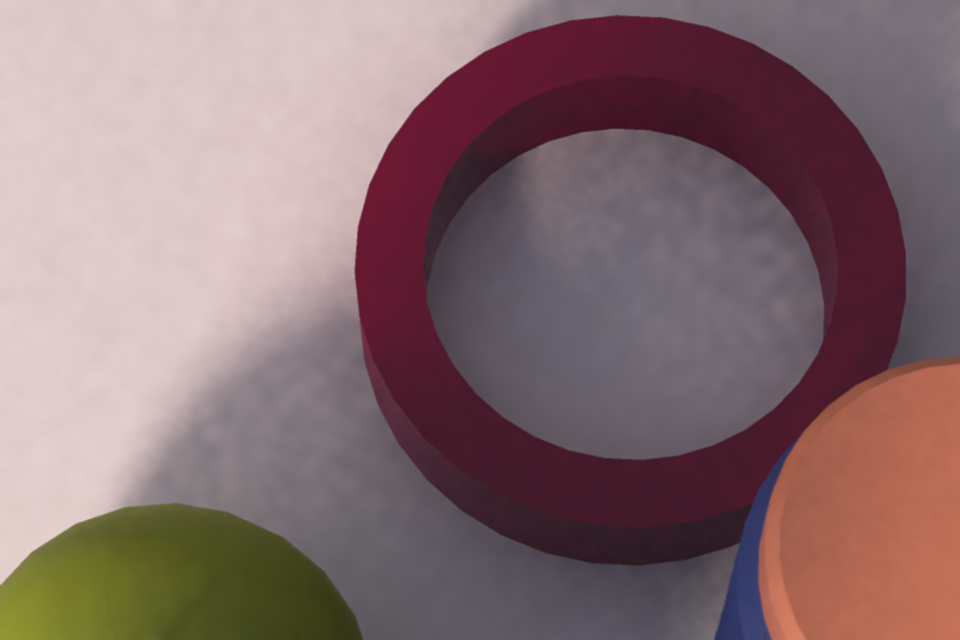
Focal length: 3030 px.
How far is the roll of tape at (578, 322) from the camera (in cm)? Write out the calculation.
Physical span: about 10.4 cm
Edge pixels: (437, 488), (796, 69)
Span in the image = sqrt((796 - 437)^2 + (488 - 69)^2) = 552 px
Distance = focal length * physical span / span in the image = 3030 * 10.4 / 552 = 57.1 cm
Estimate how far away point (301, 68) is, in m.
0.60
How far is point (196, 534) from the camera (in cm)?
50.1
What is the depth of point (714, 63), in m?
0.57
